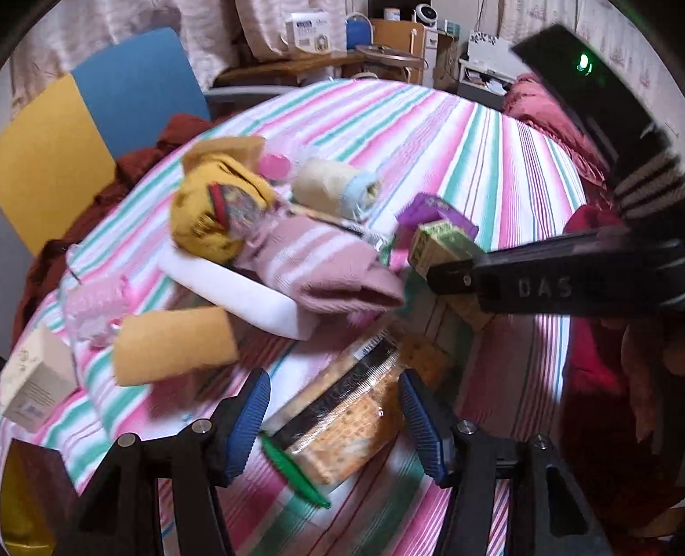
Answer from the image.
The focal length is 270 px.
Query: How far away does the point at [177, 346] sit from the point where this was shot?
Result: 91 millimetres or so.
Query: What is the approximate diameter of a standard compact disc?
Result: A standard compact disc is approximately 12 centimeters in diameter.
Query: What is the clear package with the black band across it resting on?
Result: It is resting on a cloth with colorful stripes.
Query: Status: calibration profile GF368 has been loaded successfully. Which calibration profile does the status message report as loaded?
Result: Calibration profile GF368.
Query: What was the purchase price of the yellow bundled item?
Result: The price of the yellow bundled item cannot be determined from the photo.
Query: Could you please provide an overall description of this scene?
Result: The photo shows an indoor room in which assorted items, including small boxes, rolled fabric and a clear package, are spread over a striped cloth. Black gripper parts extend into the view from the bottom and the right. Pale curtains and some furniture are visible in the background.
